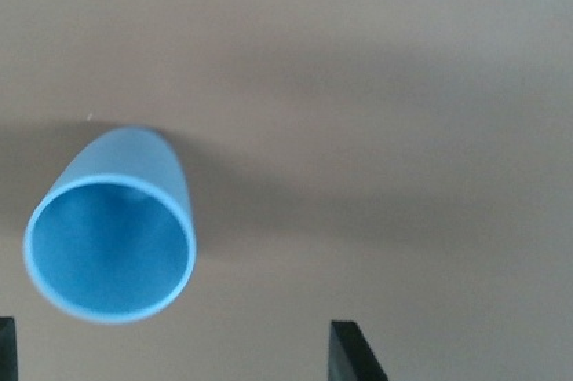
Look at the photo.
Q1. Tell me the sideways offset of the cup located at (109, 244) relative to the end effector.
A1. 48 mm to the left.

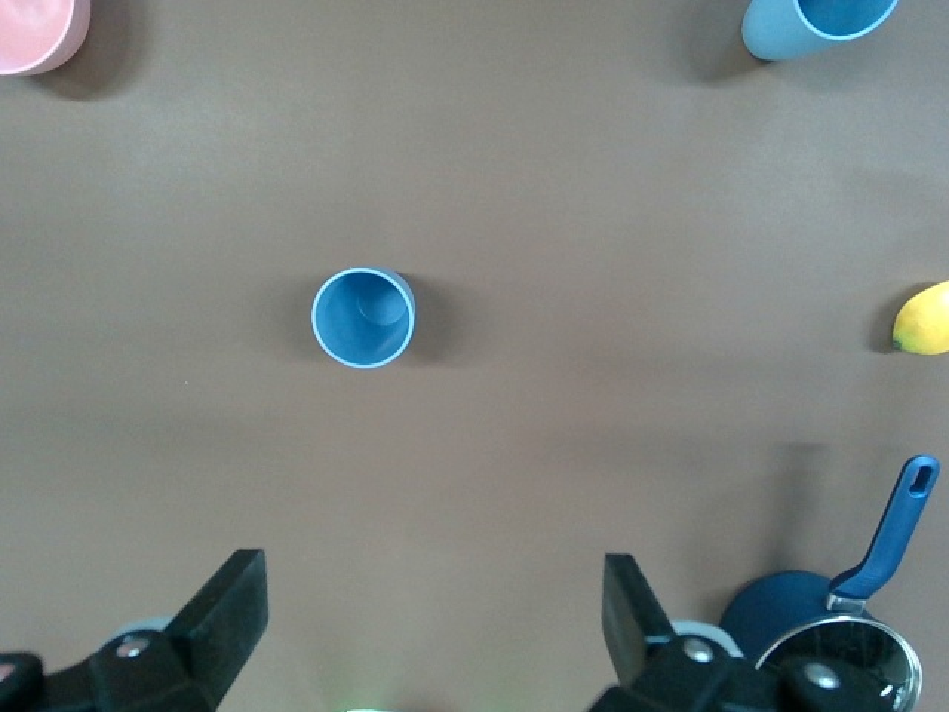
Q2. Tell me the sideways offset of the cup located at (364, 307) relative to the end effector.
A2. 94 mm to the left.

